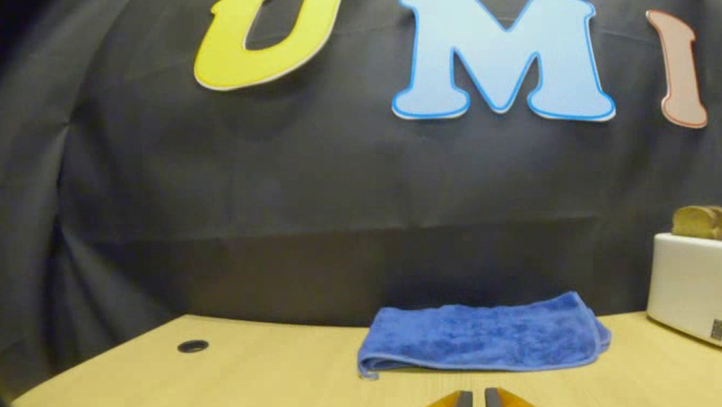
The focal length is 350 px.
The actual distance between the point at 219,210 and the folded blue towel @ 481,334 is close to 52.1 centimeters.
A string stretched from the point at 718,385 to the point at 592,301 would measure 31.2 centimeters.
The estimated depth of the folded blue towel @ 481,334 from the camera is 44.0 centimeters.
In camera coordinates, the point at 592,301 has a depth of 48.3 centimeters.
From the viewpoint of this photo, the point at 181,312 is 68.6 centimeters away.
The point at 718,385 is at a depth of 17.3 centimeters.
